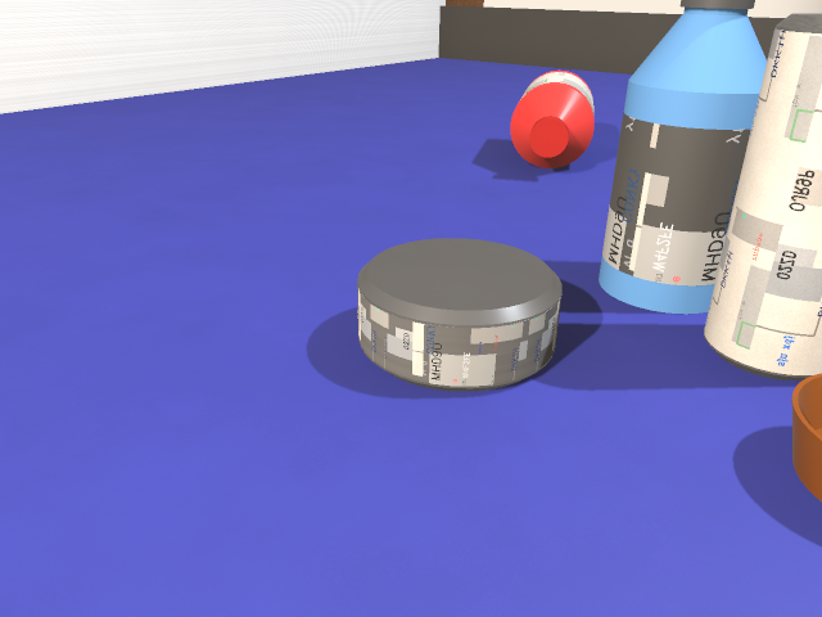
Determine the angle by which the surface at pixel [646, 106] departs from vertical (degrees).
roughly 0°

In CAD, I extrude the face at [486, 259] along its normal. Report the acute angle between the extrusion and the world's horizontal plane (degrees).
roughly 90°

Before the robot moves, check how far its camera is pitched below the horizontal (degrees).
roughly 26°

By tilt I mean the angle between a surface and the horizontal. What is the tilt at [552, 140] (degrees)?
roughly 90°

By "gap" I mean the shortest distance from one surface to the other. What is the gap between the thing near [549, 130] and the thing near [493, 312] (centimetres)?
roughly 23.9 centimeters

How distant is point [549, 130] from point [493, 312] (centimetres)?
roughly 31.7 centimeters

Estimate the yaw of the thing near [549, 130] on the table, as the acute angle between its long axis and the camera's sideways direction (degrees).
roughly 76°

